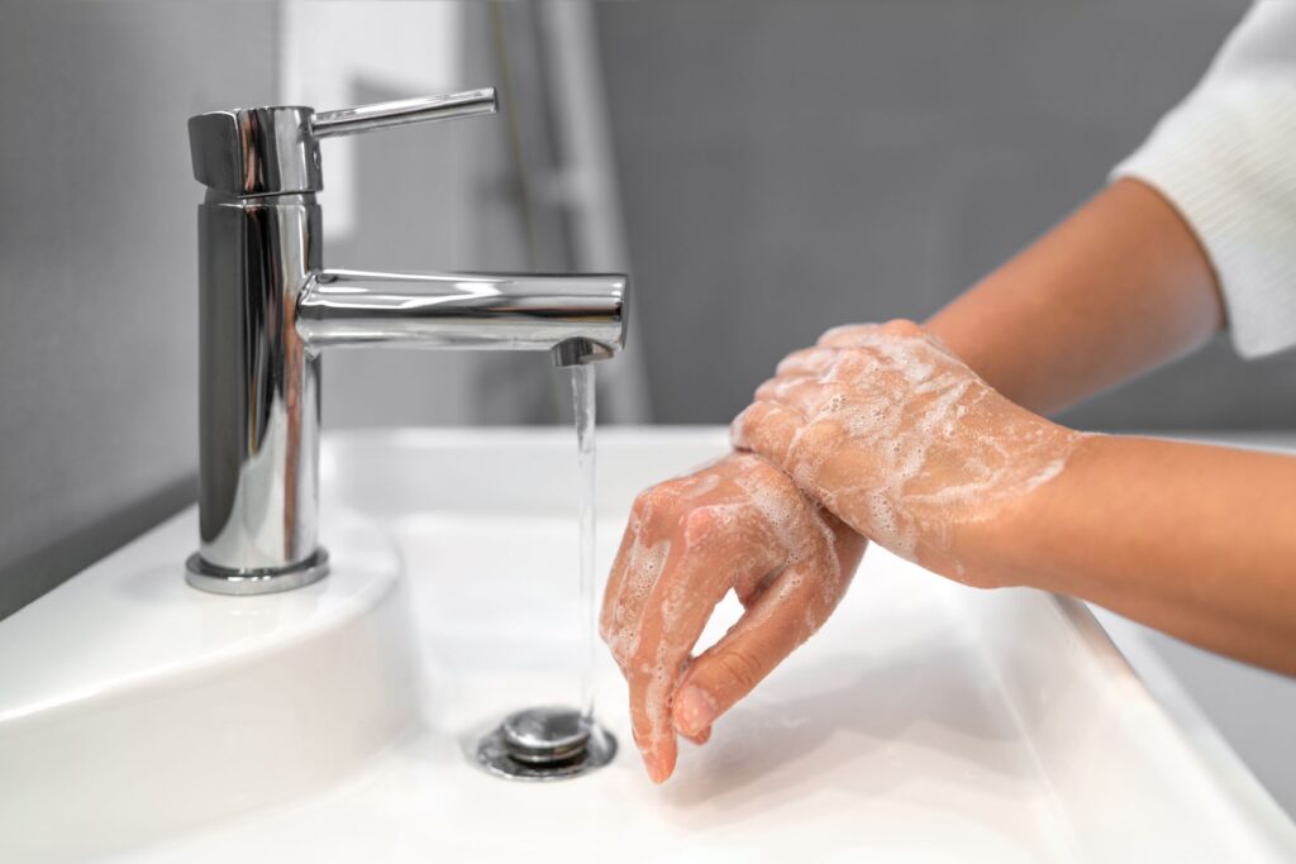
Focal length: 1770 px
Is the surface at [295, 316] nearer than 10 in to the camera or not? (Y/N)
N

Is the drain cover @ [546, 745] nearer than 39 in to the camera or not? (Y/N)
Y

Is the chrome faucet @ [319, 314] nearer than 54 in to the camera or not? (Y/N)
Y

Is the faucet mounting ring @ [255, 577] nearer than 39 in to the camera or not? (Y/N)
Y

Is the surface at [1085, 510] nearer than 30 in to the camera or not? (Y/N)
Y

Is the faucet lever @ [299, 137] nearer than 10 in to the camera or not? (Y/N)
N

